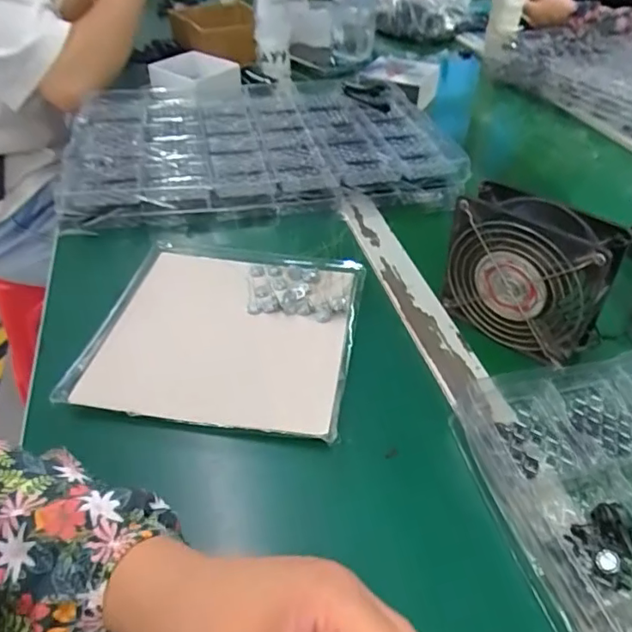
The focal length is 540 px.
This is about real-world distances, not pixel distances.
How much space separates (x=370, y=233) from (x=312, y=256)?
0.10 meters

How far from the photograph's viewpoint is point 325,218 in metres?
0.60

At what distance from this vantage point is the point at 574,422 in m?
0.37

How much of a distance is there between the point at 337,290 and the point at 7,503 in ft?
1.00

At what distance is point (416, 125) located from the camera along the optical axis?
0.73 m

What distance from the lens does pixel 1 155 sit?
937mm

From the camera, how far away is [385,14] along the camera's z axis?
136.0cm

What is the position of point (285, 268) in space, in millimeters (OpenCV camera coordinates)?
(-29, -45, 514)

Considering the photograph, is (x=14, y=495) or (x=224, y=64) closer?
(x=14, y=495)

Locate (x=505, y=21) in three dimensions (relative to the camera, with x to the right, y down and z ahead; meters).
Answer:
(0.381, -0.591, 1.087)

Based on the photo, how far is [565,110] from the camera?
0.91 m

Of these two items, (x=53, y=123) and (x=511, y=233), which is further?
(x=53, y=123)

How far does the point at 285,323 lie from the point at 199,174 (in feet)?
0.80

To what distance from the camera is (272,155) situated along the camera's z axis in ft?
2.20

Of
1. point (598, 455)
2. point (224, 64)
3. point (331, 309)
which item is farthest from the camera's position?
point (224, 64)

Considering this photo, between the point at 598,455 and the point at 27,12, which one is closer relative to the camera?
the point at 598,455

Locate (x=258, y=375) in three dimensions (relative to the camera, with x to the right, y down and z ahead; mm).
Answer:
(-51, 53, 480)

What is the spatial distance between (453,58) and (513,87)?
1.101ft

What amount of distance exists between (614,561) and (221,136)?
639 mm

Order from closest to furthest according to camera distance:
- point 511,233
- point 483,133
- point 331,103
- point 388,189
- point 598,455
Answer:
point 598,455
point 511,233
point 388,189
point 331,103
point 483,133

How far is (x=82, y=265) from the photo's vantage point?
0.57 m

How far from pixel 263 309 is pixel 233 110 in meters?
0.45

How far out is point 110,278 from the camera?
580mm
